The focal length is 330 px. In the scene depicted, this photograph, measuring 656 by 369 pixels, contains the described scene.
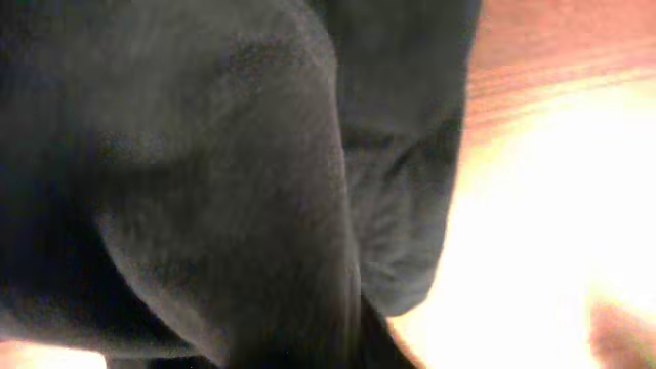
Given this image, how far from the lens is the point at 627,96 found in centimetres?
23.2

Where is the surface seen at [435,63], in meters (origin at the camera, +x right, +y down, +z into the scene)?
(0.071, -0.082, 0.223)

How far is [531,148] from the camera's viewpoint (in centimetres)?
24.2

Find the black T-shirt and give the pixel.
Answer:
(205, 185)

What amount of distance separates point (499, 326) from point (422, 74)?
0.733 ft

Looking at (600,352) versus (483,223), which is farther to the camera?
(600,352)

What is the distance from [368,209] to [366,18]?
5.17 inches

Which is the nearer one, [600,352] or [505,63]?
[505,63]

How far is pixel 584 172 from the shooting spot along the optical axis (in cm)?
24.7

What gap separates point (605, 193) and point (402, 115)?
0.170 metres

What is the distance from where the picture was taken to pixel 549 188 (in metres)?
0.251

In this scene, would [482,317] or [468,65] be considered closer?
[468,65]

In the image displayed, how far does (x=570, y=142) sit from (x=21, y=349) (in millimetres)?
486

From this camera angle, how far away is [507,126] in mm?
238

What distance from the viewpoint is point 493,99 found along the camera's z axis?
0.233 m

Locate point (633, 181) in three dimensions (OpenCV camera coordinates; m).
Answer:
(0.231, -0.003, 0.249)

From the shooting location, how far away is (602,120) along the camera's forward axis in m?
0.236

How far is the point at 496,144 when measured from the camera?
0.242 metres
